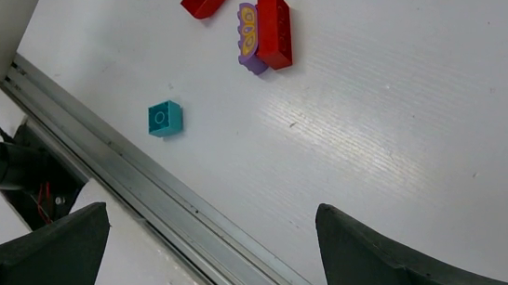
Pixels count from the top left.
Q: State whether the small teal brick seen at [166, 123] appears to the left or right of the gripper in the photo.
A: left
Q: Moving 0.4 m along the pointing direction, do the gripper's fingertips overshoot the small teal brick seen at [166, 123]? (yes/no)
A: Yes.
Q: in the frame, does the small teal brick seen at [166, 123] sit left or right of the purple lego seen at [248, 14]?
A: left
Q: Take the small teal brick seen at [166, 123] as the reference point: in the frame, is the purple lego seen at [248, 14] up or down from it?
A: up
